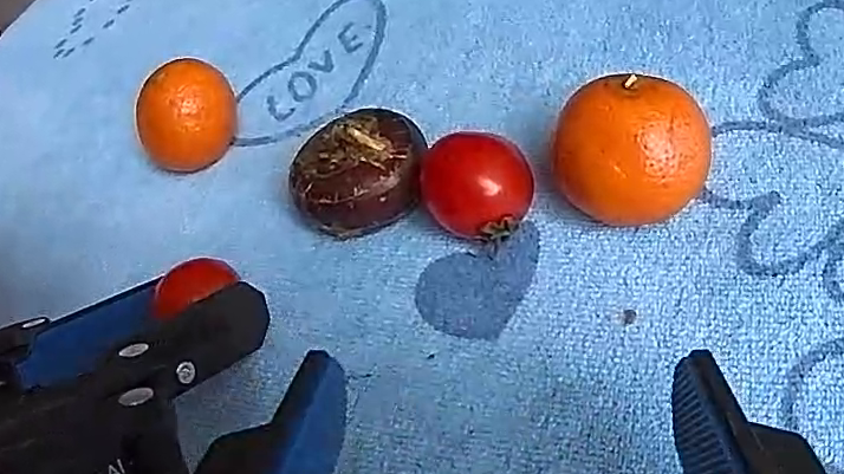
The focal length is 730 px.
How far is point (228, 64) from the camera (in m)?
0.29
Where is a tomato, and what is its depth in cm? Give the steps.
Pixel: (474, 181)
Edge pixels: (419, 177), (533, 193)
Size in the image = sqrt((533 - 419)^2 + (193 - 177)^2) = 115 px
Actual size ≈ 2.9 cm
Depth = focal length * actual size / size in the image = 730 * 2.9 / 115 = 18.4 cm
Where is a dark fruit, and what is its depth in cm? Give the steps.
Pixel: (356, 170)
Edge pixels: (296, 204), (423, 141)
Size in the image = sqrt((423 - 296)^2 + (204 - 141)^2) = 142 px
Actual size ≈ 4.0 cm
Depth = focal length * actual size / size in the image = 730 * 4.0 / 142 = 20.6 cm
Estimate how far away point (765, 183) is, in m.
0.18
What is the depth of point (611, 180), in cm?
16.8
